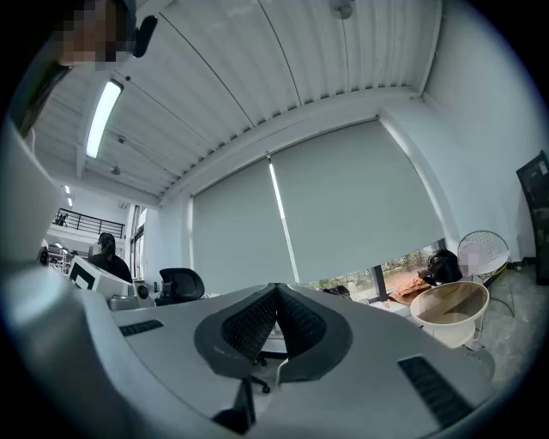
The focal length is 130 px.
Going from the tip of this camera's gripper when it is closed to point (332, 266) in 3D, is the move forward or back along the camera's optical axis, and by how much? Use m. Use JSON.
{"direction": "forward", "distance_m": 1.109}

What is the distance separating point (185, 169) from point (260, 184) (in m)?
1.615

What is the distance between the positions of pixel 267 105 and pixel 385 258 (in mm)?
2307

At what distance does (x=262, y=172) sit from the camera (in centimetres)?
179.6

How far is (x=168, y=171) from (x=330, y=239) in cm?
295.7

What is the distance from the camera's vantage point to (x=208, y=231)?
1.949 m

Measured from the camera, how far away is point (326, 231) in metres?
1.315

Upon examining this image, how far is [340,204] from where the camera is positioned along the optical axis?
131.6 cm

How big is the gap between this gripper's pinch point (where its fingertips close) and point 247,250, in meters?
1.579

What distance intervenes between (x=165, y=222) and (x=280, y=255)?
2.573 meters

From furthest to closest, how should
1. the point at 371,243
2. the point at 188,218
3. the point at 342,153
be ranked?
the point at 188,218, the point at 342,153, the point at 371,243

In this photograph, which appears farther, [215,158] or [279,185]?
[215,158]

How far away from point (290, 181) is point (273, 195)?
0.943ft

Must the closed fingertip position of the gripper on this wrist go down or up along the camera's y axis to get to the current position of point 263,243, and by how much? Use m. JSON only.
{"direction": "down", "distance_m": 0.228}

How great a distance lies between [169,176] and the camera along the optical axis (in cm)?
208.8

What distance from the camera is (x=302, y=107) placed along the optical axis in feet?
4.777

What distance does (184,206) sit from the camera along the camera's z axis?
2136mm

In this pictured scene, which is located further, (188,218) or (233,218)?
(188,218)

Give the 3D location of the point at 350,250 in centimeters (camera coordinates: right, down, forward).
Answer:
(74.3, 30.2, 118.3)

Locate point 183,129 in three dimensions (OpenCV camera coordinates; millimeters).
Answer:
(-1348, -1317, 1408)

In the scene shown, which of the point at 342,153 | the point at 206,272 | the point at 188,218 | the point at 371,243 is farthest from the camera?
the point at 188,218

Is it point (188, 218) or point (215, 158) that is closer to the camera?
point (215, 158)

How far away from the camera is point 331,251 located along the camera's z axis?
125.1cm

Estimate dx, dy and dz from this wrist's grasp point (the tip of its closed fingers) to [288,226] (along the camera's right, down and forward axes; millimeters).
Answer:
(149, 17, 1375)

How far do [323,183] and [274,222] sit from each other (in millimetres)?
747

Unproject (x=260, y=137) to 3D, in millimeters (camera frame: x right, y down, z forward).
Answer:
(-229, -1195, 1669)

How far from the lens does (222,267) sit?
170.1 cm
